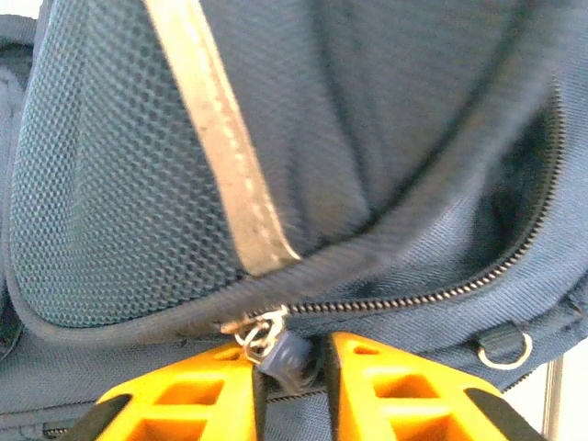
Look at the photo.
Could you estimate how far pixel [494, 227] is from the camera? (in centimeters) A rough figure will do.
9 cm from the camera.
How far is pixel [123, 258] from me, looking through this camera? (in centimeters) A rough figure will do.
Roughly 8 cm from the viewpoint.
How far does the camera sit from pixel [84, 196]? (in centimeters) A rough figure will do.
8 cm.
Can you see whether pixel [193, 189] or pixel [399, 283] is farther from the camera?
pixel [399, 283]
